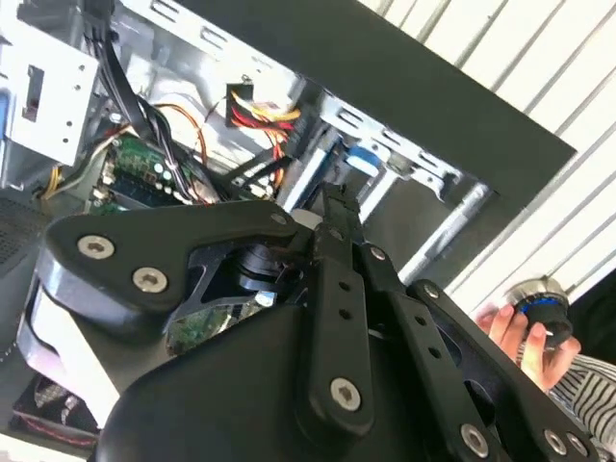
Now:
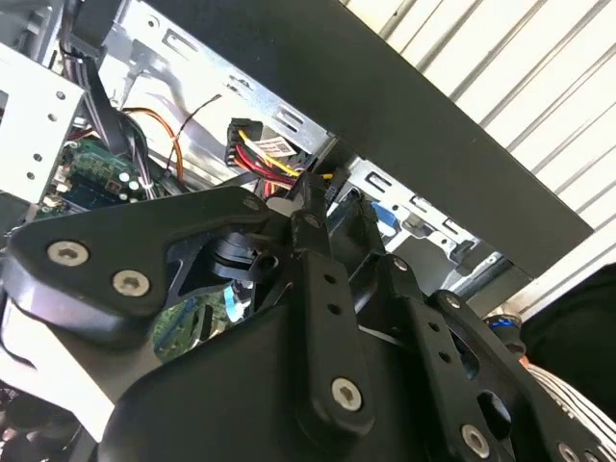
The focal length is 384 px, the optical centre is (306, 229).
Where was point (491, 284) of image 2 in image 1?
[481, 218]
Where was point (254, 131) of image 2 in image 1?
[245, 92]
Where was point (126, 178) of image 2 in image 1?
[160, 169]
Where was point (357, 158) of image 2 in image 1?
[326, 96]
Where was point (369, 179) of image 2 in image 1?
[340, 115]
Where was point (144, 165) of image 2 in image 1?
[169, 148]
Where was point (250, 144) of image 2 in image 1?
[241, 102]
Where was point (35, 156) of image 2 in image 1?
[67, 123]
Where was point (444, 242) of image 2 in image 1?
[430, 180]
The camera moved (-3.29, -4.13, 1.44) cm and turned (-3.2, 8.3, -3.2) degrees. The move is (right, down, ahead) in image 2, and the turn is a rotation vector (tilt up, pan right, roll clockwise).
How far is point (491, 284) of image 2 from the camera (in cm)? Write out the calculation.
Match in image 1: (481, 218)
Lens distortion: small
Without the rotation = (481, 218) rotated by (3.2, -8.3, 3.2) degrees = (419, 205)
Disparity in y = 205 - 284 = -79 px
Pixels from centre = 205 - 229 = -24 px
Depth = (focal length * move down - pixels from centre * move ahead) / disparity = (384 * (-4.13) - (-24) * 1.44) / (-79) = (-1585.92 - (-34.56)) / (-79) = -1551.36 / (-79) = 19.6 cm
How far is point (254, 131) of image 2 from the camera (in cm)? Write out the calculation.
Match in image 1: (245, 92)
Lens distortion: small
Without the rotation = (245, 92) rotated by (3.2, -8.3, 3.2) degrees = (193, 57)
Disparity in y = 57 - 131 = -74 px
Pixels from centre = 57 - 229 = -172 px
Depth = (focal length * move down - pixels from centre * move ahead) / disparity = (384 * (-4.13) - (-172) * 1.44) / (-74) = (-1585.92 - (-247.68)) / (-74) = -1338.24 / (-74) = 18.1 cm
